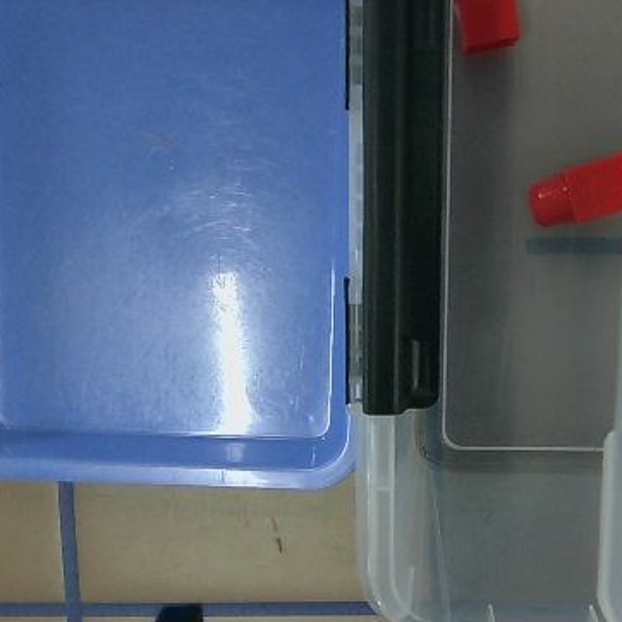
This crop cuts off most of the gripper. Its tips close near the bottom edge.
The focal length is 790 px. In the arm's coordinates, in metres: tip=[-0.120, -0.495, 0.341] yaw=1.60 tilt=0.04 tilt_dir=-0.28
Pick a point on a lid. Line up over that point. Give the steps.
Lid: pixel (133, 121)
Going straight down, the gripper lands at: (425, 406)
Gap right in the picture ≈ -0.171 m
Gap up in the picture ≈ 0.136 m
Picture right, in the arm's axes = (cos(yaw), sin(yaw)) = (cos(1.60), sin(1.60)) = (-0.029, 1.000)
Picture up, in the arm's axes = (-sin(yaw), cos(yaw)) = (-1.000, -0.029)
Move = gap right × picture right + gap up × picture up = -0.171 × (-0.029, 1.000) + 0.136 × (-1.000, -0.029) = (-0.131, -0.175) m
Goal = tip + move = (-0.120, -0.495) + (-0.131, -0.175) = (-0.251, -0.670) m
Distance to move = √((-0.131)² + (-0.175)²) = 0.219 m
Lined up before moving (within 0.02 m)? 0.219 ≥ 0.02, so no
